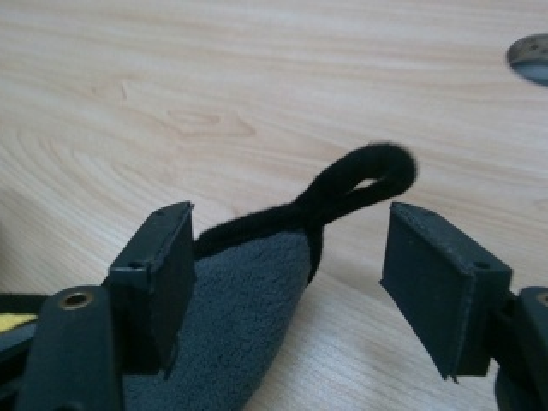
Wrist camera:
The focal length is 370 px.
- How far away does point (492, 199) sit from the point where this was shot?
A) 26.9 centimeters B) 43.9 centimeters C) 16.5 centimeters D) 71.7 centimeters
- C) 16.5 centimeters
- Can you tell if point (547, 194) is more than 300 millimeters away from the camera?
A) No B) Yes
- A) No
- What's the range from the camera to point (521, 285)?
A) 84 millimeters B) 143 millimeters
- B) 143 millimeters
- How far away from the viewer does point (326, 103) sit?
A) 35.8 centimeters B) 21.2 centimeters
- B) 21.2 centimeters
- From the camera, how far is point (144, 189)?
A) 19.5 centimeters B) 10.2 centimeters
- A) 19.5 centimeters
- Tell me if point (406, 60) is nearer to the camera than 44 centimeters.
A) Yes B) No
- A) Yes
